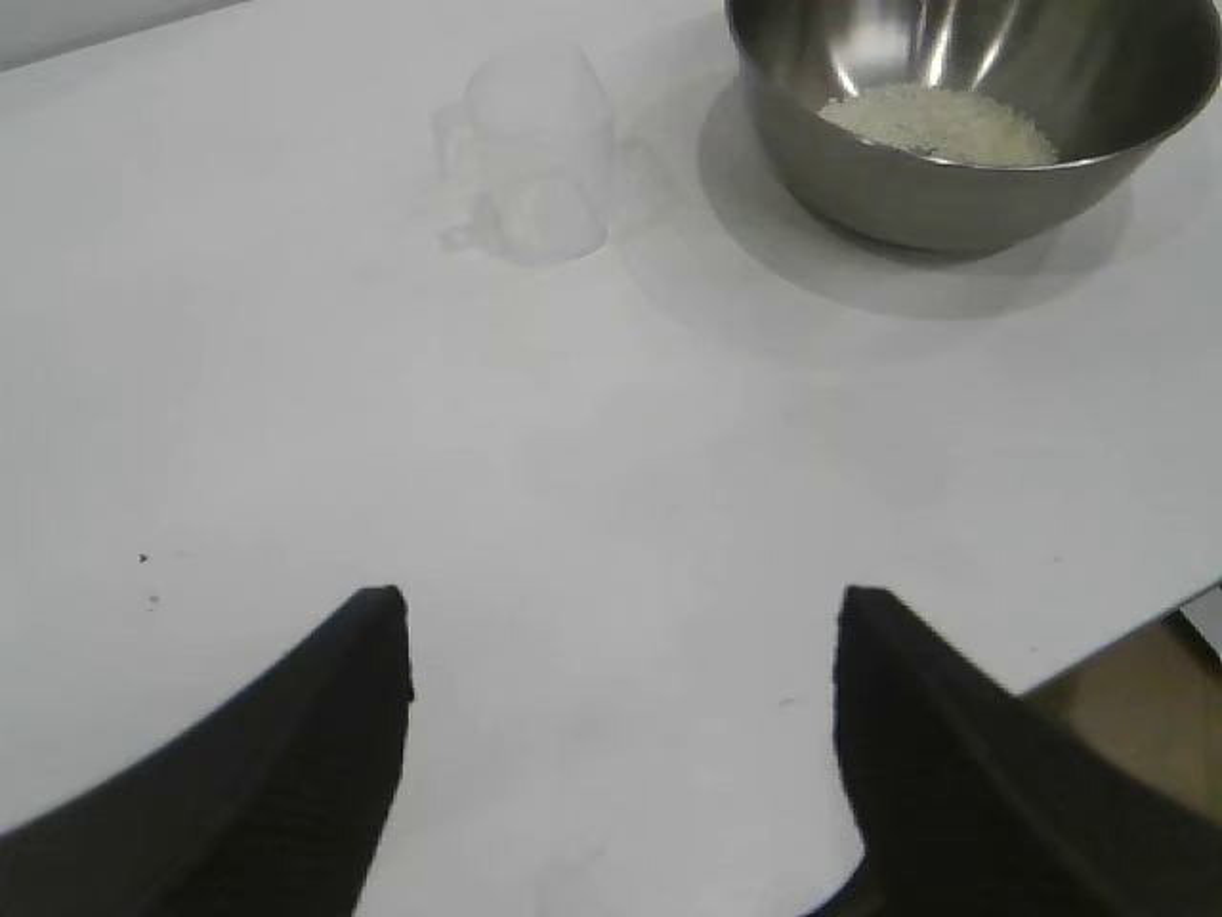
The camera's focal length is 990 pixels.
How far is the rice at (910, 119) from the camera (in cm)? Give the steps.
Real size ≈ 11.2 cm
Opposite edges: (824, 108), (1045, 138)
Size in pixels = √((1045 - 824)² + (138 - 108)²) = 223 px
Depth = focal length × real size / size in pixels = 990 × 11.2 / 223 = 49.7 cm
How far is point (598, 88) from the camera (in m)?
0.514
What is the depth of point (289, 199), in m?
0.490
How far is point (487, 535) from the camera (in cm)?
38.3
